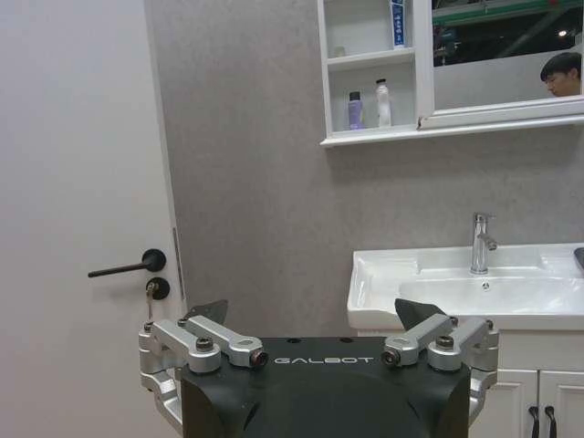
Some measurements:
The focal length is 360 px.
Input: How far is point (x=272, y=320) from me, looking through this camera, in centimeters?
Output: around 137.3 cm
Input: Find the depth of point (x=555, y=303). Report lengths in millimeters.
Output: around 1007 mm
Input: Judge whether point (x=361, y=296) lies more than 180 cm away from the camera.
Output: no
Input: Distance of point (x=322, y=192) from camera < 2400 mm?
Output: yes
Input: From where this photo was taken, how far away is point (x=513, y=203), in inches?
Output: around 44.7 in
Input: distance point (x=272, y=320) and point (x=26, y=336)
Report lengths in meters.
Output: around 0.776 m
